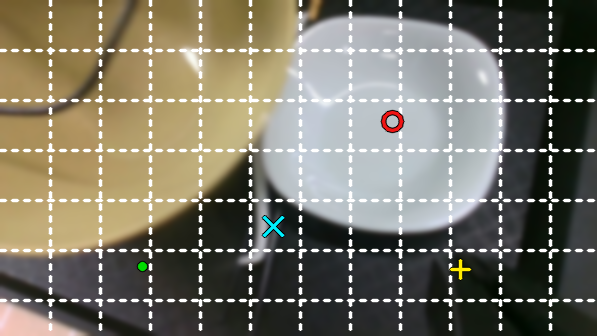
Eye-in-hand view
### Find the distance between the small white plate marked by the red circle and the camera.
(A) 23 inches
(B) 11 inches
(B)

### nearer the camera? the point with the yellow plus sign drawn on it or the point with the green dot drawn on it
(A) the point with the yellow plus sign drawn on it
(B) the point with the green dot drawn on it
(A)

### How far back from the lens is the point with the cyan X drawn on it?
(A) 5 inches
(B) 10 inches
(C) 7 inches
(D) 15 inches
(B)

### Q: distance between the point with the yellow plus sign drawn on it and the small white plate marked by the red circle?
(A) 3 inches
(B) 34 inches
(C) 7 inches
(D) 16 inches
(C)

